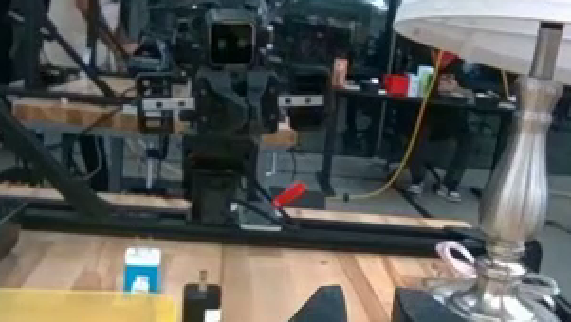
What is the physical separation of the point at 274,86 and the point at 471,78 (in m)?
4.086

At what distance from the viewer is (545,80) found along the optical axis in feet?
1.656

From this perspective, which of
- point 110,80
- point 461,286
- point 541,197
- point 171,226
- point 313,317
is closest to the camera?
point 313,317

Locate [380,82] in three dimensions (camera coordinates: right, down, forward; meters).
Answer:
(0.637, -0.518, 4.167)

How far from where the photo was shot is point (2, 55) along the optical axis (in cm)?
237.1

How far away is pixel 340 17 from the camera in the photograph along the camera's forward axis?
451.2cm

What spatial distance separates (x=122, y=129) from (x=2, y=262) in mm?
1162

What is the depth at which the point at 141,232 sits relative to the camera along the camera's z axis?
751 millimetres

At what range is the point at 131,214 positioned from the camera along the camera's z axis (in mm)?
763

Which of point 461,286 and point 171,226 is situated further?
point 171,226

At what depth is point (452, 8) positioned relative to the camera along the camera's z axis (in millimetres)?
437

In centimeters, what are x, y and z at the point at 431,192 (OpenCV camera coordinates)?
(103.9, 22.5, 434.9)

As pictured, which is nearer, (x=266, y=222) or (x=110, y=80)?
(x=266, y=222)

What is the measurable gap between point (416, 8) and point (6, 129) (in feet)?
1.588

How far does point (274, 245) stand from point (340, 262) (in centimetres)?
8.9

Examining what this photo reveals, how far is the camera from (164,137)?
2.029 feet

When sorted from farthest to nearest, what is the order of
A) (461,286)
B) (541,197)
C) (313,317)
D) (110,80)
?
(110,80)
(461,286)
(541,197)
(313,317)

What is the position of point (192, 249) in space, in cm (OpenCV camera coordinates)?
(-10.8, 10.5, 73.2)

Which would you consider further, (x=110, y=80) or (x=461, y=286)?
(x=110, y=80)

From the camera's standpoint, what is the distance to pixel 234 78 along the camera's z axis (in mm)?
606

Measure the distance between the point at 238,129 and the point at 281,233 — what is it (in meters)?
0.222

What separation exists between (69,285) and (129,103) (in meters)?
1.288

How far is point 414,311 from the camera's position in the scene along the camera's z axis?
0.300 ft
